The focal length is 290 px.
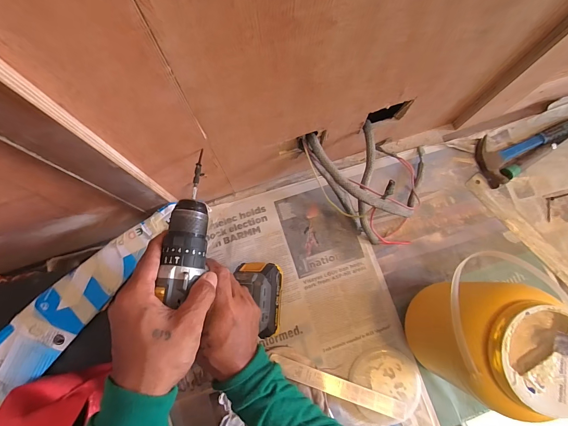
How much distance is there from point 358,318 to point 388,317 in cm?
5.3

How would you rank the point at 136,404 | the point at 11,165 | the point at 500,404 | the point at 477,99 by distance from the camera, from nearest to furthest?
1. the point at 136,404
2. the point at 11,165
3. the point at 500,404
4. the point at 477,99

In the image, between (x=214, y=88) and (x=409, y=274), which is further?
(x=409, y=274)

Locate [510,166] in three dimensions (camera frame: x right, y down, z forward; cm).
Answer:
(43.2, -8.7, 55.5)

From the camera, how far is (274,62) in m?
0.28

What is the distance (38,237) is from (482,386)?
2.080ft

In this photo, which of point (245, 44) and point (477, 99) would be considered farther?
point (477, 99)

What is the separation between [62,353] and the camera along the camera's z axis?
401 millimetres

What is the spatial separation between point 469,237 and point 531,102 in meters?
0.29

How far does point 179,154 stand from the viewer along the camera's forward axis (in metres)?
0.37

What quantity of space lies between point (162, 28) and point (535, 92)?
0.63 metres

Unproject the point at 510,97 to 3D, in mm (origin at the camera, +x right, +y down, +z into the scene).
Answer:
(394, -199, 513)

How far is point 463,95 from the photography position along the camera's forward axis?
0.49 m

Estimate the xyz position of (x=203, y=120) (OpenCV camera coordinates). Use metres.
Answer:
(-0.088, -0.100, 0.325)

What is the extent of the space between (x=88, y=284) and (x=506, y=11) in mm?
604

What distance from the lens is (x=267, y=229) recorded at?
0.55 m

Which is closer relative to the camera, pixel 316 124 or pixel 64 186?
pixel 64 186

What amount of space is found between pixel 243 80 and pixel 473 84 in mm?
383

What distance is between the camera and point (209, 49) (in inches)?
9.38

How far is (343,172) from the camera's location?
573mm

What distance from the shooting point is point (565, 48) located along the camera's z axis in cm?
39.2

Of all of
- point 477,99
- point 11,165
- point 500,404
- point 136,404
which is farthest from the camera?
point 477,99

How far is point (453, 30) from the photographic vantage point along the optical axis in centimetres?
31.6
